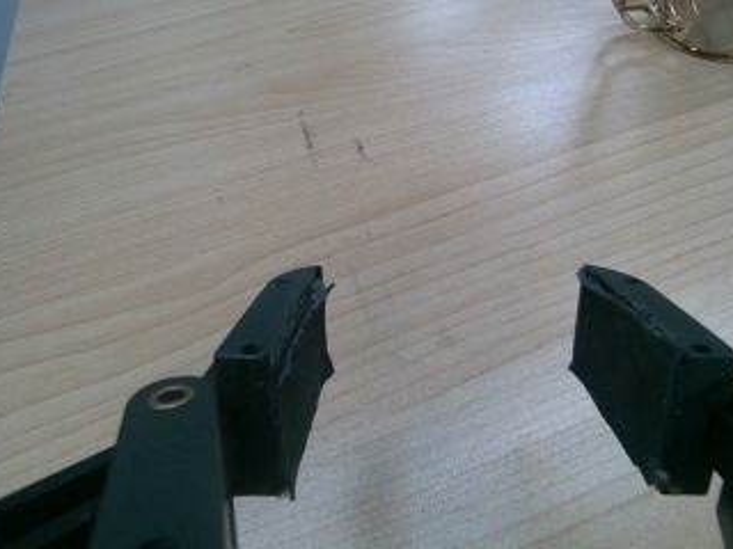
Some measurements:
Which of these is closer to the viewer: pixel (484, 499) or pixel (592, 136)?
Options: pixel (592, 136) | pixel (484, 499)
pixel (484, 499)

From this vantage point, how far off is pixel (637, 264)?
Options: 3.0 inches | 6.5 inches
6.5 inches

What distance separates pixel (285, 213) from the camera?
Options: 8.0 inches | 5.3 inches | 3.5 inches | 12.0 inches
8.0 inches

